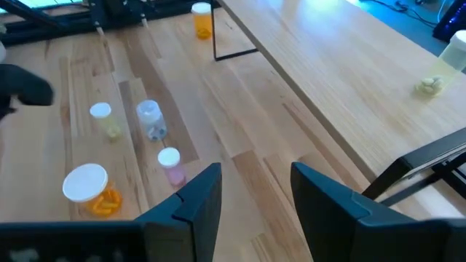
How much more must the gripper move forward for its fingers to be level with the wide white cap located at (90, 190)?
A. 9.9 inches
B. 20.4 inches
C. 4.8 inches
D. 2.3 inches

C

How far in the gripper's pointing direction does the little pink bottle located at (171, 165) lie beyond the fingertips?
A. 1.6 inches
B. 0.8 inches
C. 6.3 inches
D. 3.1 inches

C

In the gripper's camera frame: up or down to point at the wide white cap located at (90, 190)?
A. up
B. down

B

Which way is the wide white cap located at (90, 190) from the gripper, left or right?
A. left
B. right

A

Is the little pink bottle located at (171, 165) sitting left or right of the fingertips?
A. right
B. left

B

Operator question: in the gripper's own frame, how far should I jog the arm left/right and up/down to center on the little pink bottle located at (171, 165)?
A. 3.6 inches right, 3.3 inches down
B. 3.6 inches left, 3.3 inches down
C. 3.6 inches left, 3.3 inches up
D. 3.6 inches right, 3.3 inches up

B

